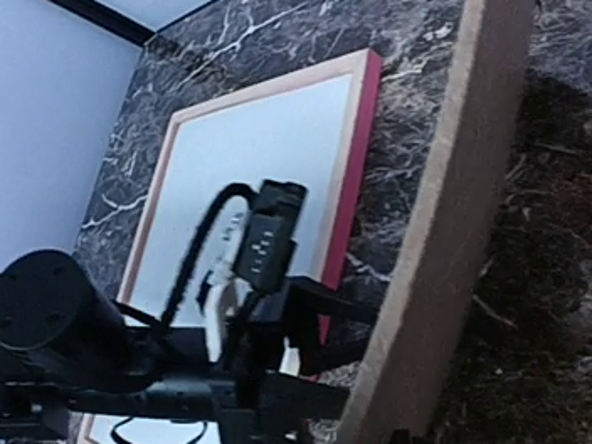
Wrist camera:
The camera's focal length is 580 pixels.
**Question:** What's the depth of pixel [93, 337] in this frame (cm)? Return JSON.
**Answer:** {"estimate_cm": 26.6}

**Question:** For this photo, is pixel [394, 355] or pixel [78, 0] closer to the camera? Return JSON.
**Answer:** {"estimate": "pixel [394, 355]"}

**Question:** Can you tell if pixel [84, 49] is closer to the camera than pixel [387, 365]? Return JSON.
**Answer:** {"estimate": false}

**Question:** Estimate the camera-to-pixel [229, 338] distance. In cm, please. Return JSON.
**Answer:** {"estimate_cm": 29.6}

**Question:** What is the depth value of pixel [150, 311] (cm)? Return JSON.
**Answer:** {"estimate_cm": 62.1}

